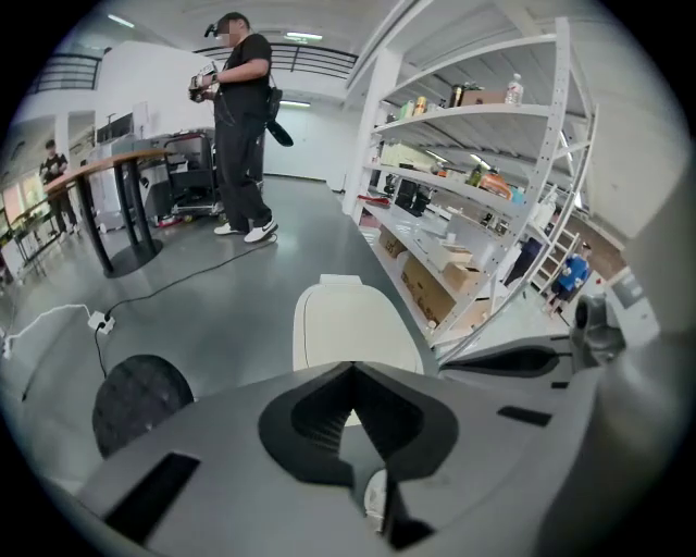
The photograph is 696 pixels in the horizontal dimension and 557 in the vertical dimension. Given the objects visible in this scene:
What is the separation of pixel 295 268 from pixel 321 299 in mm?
787

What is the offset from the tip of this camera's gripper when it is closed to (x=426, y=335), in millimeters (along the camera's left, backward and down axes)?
(-421, -740, 261)

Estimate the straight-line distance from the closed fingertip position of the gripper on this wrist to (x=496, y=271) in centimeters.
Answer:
69.2

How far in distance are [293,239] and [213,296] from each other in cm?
79.9

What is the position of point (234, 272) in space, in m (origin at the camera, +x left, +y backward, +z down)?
(0.711, -0.885, -0.044)

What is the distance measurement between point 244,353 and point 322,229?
1390 millimetres

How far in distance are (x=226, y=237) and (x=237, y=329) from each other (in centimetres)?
95.4

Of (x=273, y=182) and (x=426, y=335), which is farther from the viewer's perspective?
(x=273, y=182)

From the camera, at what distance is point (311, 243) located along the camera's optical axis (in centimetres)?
136.6

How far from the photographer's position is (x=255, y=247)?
1.139m

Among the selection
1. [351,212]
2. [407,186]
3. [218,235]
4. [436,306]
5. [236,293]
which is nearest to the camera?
[236,293]

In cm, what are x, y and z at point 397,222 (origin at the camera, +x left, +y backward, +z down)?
(-41.0, -136.2, -50.1)

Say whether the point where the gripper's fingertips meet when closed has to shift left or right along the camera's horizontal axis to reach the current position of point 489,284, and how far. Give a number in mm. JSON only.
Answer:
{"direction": "right", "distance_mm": 683}

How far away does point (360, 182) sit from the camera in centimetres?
191.7

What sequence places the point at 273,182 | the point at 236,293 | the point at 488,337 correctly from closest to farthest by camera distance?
the point at 236,293 < the point at 488,337 < the point at 273,182

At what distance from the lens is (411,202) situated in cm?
307.9

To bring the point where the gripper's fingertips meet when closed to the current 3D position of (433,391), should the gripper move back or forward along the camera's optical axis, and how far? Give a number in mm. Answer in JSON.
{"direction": "back", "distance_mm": 45}

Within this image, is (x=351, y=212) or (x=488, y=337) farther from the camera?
(x=351, y=212)

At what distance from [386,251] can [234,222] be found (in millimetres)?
1525

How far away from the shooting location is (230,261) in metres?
0.949

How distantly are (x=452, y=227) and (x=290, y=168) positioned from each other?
5043 millimetres

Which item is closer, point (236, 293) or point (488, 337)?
point (236, 293)

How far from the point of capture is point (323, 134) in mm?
3789

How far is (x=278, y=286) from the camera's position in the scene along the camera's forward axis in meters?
0.889

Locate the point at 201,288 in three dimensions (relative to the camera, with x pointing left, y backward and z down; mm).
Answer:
(819, -724, 50)

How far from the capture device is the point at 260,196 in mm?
1069

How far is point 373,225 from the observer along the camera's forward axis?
2.467 metres
